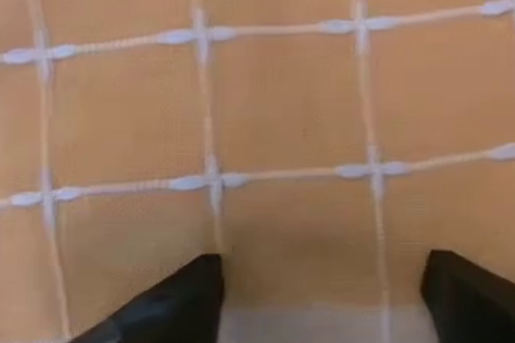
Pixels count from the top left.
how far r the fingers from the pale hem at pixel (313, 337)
0.012 meters
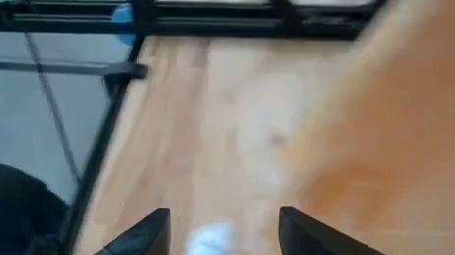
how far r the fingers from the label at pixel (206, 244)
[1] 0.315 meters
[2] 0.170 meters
2
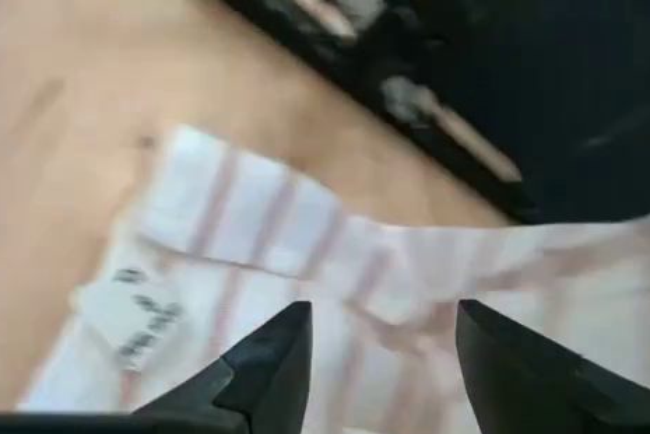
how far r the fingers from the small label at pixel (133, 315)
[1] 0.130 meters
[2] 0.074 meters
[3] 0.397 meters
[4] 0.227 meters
1
